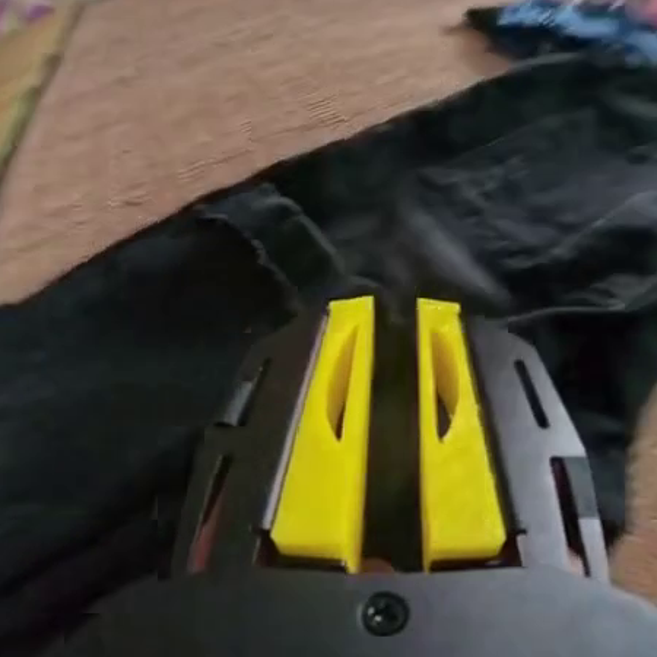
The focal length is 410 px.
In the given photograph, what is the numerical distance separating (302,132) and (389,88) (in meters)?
0.195

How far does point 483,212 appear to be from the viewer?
1.362 feet

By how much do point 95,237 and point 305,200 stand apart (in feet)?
0.998

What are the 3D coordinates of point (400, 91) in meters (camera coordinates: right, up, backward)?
(0.115, 0.413, -0.638)

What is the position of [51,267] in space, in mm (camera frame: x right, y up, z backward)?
(-382, 74, -500)

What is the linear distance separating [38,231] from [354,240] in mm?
490

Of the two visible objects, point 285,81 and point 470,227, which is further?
point 285,81

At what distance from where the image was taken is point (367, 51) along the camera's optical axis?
73.6 cm

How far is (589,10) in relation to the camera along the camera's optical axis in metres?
0.689

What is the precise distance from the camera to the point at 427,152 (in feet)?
1.586

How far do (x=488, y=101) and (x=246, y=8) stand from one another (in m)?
0.928

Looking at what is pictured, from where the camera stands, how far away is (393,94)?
0.632m

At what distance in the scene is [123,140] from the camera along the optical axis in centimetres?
64.7

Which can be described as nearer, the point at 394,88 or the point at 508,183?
the point at 508,183

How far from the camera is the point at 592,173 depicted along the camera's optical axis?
43.0 centimetres

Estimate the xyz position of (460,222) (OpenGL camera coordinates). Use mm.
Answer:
(138, 112, -410)

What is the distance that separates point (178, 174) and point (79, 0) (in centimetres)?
206.1

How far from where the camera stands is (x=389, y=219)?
429mm

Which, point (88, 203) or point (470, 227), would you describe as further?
point (88, 203)

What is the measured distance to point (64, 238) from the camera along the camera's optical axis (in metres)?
0.527
